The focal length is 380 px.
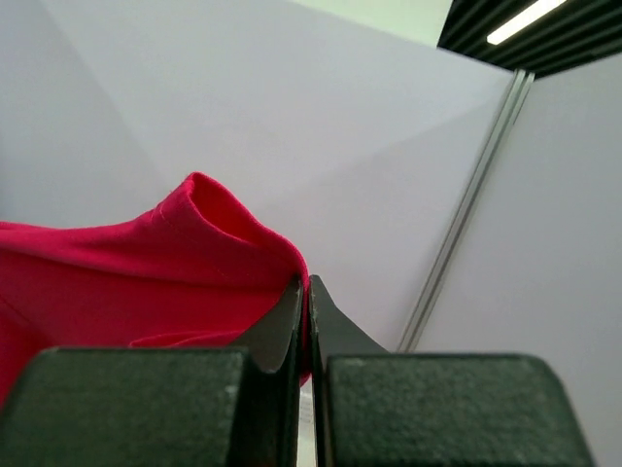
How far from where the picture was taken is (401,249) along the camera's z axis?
88.7cm

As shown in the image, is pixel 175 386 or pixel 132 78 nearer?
pixel 175 386

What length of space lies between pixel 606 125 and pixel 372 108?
0.421m

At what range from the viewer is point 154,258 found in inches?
5.96

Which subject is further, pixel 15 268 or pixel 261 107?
pixel 261 107

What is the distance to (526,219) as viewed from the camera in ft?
2.114

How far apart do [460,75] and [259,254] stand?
0.796 m

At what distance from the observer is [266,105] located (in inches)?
32.93

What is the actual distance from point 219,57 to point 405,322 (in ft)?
2.442

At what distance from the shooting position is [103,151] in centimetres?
89.1

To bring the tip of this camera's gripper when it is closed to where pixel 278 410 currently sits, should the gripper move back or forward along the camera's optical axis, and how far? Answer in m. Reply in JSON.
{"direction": "back", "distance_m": 0.097}

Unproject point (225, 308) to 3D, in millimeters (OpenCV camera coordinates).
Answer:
(-35, 30, 153)

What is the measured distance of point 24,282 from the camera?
161mm

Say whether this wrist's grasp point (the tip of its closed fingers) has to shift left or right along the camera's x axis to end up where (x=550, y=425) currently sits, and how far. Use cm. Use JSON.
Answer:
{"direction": "right", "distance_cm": 2.1}

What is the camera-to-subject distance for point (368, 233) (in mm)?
884

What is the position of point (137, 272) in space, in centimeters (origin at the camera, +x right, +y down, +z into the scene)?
(-6.9, 1.6, 15.0)

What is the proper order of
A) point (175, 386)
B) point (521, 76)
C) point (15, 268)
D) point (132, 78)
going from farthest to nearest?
point (132, 78), point (521, 76), point (15, 268), point (175, 386)

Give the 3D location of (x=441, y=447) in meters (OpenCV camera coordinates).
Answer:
(0.010, 0.016, 0.028)

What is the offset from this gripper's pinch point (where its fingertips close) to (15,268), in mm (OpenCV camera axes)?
(-124, -3, 11)

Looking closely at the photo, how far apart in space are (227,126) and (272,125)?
0.334 feet

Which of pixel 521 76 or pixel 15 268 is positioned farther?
pixel 521 76

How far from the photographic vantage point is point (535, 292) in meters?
0.569

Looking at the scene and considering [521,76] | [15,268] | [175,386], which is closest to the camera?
[175,386]

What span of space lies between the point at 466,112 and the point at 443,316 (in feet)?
1.442

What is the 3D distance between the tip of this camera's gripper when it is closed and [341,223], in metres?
0.740

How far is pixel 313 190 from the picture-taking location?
871mm

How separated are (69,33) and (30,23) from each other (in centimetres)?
8.9
